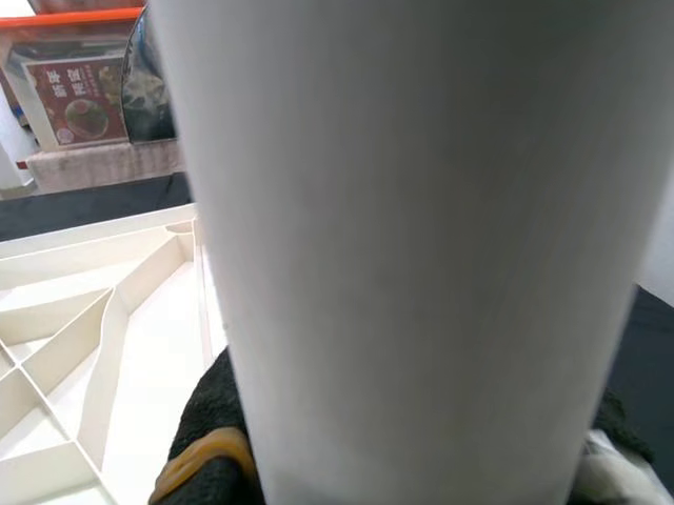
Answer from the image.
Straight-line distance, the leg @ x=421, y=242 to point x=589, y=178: 19mm.
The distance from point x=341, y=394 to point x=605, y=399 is 45mm.
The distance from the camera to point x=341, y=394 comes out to 58mm.
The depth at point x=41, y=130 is 904mm.
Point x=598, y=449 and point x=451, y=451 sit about 25mm from each other.
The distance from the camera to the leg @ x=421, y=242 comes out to 47mm.
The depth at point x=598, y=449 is 66mm.
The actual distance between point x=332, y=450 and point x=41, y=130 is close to 1088mm.
